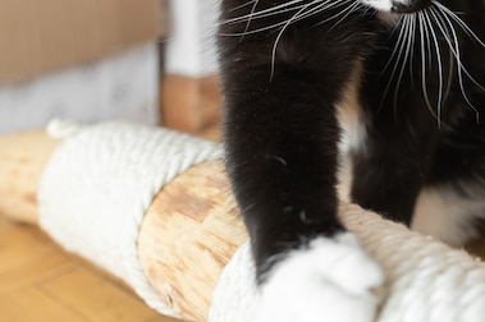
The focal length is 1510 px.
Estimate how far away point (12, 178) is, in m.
0.926
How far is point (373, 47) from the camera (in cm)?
77.9
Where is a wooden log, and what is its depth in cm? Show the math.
Location: (191, 239)
Edge pixels: (175, 312), (205, 162)
Span in the image = √((205 − 175)² + (312 − 162)²) = 153 px
Physical span ≈ 7.8 cm
Depth = focal length × physical span / span in the image = 1510 × 7.8 / 153 = 77.0 cm
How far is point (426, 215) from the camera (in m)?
0.880
